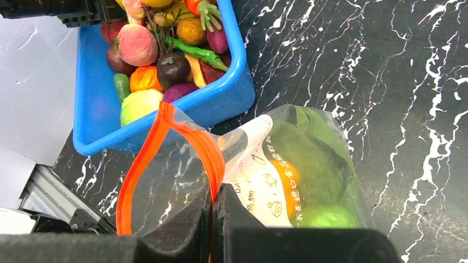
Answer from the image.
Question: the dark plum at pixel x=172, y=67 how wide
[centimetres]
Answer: The dark plum at pixel x=172, y=67: about 5.5 centimetres.

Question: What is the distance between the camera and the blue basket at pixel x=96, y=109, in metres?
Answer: It's about 0.481 metres away.

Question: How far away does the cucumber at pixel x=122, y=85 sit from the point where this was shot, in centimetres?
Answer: The depth is 52.4 centimetres.

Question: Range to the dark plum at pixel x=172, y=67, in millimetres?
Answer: I'd say 449 millimetres.

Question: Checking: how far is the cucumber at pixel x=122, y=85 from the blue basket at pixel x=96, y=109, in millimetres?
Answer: Approximately 73 millimetres.

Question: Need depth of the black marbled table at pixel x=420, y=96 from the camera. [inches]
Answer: Approximately 13.5 inches.

